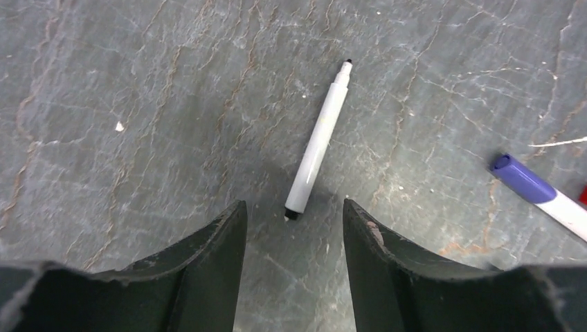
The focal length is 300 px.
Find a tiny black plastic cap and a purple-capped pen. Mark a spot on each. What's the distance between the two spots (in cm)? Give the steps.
Tiny black plastic cap: pixel (292, 214), depth ≈ 15.3 cm
Purple-capped pen: pixel (520, 179), depth ≈ 15.5 cm
Offset across the image ≈ 12.0 cm
Depth offset = 15.5 - 15.3 = 0.2 cm
Straight-line distance = sqrt(offset across the image^2 + depth offset^2) = sqrt(12.0^2 + 0.2^2) = 12.0 cm
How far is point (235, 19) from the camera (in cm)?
15.0
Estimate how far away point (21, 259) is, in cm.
15.2
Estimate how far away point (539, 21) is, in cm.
15.8
